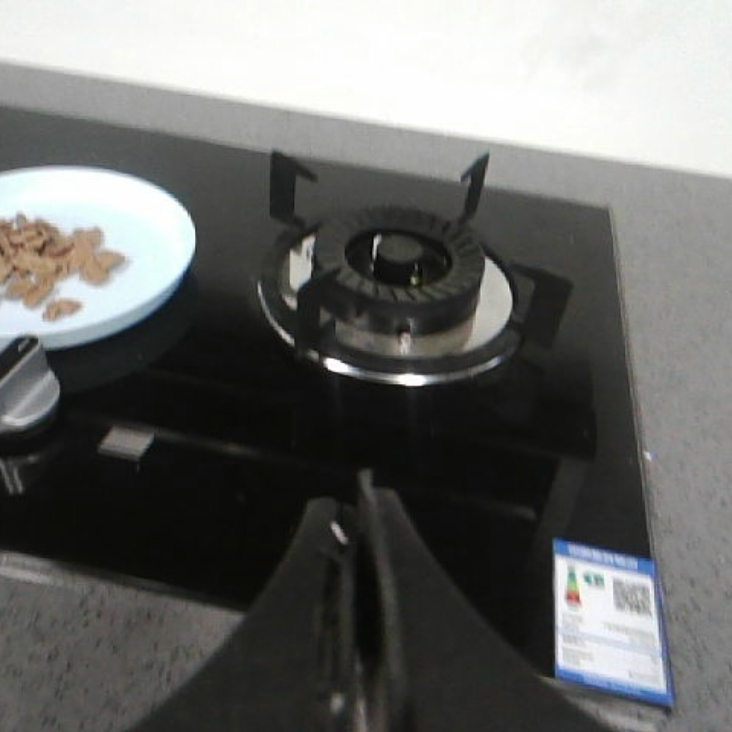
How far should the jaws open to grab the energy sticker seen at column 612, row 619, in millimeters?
47 millimeters

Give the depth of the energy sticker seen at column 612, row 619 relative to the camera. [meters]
0.324 meters

